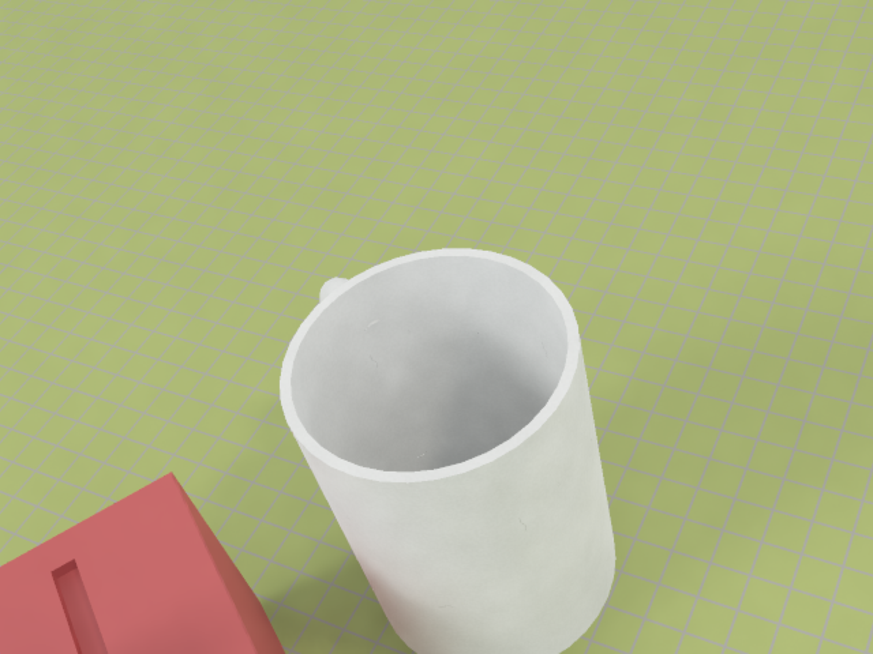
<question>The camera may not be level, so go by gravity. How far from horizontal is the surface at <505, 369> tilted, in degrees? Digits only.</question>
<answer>90</answer>
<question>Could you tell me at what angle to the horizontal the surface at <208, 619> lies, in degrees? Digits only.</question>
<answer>0</answer>
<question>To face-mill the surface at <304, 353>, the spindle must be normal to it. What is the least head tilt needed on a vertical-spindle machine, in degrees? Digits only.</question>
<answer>89</answer>
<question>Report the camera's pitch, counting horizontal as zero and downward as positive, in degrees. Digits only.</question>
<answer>46</answer>
